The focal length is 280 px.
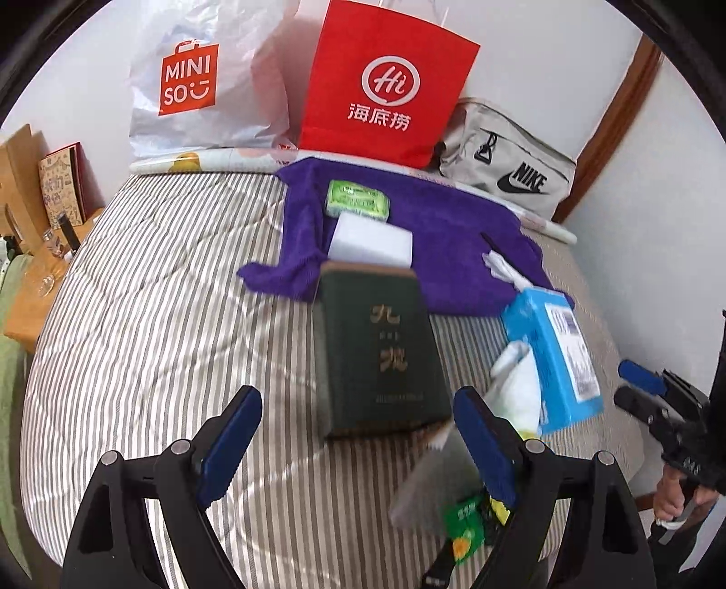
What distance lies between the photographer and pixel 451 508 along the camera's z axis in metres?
0.174

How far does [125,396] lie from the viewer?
158 millimetres

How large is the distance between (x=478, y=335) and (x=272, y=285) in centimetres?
21.8

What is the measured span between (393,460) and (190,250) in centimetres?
27.8

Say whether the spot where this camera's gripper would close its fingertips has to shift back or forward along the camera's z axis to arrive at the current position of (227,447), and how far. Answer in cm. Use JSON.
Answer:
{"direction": "back", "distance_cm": 5.5}

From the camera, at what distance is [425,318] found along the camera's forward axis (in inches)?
7.73

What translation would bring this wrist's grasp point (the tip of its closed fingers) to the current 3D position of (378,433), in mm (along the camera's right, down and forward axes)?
(15, 52, 59)

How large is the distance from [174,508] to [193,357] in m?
0.176

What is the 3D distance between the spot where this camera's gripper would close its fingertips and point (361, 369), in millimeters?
31

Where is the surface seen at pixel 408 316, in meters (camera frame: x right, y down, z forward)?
(0.035, 0.001, 0.192)

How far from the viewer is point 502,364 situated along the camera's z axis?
0.247 metres

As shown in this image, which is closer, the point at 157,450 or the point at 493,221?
the point at 157,450

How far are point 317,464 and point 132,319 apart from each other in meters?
0.205

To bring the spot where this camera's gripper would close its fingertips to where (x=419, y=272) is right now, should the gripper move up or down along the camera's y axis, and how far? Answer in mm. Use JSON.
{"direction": "up", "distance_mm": 81}

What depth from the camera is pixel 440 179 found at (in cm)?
39.0

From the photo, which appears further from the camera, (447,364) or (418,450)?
(447,364)

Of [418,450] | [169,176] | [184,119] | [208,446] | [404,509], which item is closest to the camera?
[208,446]

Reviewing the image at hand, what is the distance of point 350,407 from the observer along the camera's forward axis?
0.148 m

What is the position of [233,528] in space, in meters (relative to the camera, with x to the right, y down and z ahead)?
(-0.087, 0.148, 0.136)

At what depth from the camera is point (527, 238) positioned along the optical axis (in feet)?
1.199

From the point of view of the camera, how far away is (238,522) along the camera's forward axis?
0.459 feet

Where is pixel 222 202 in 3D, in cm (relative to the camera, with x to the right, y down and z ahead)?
(-16.7, -13.8, 29.3)

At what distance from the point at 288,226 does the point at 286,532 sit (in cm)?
26.9

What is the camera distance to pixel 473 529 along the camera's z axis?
14.4 centimetres

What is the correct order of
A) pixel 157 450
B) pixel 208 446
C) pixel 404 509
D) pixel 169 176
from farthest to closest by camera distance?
pixel 169 176 → pixel 404 509 → pixel 157 450 → pixel 208 446

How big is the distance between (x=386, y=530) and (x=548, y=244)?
59.0 cm

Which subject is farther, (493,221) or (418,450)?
(493,221)
